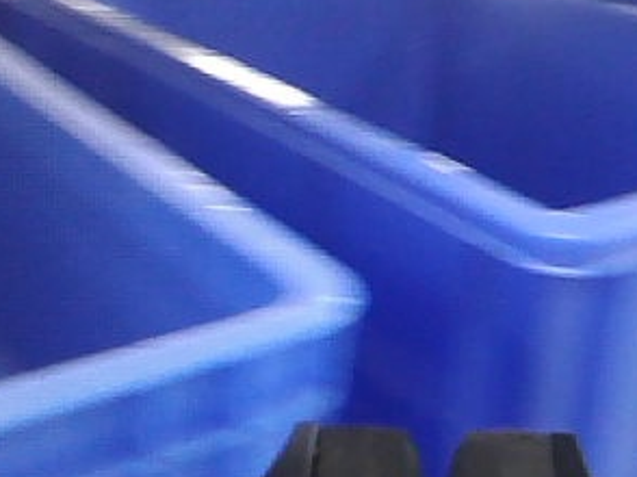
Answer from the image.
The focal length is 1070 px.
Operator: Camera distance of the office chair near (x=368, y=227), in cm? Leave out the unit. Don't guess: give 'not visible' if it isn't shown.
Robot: not visible
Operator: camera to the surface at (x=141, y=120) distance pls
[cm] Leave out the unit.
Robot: 57.5
